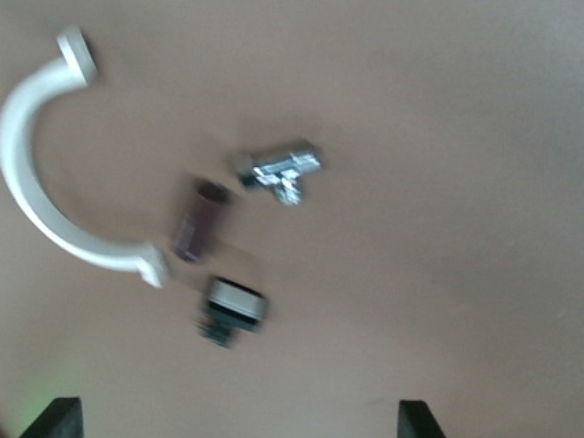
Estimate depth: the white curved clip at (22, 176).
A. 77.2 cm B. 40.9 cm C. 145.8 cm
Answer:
B.
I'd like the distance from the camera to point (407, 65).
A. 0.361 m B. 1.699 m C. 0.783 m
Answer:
A.
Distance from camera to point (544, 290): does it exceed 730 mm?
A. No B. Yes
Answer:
A.
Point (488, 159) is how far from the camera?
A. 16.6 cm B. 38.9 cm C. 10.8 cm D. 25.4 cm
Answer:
B.
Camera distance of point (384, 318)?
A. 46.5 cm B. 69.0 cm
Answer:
A.
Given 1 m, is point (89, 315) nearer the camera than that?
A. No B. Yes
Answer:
B.
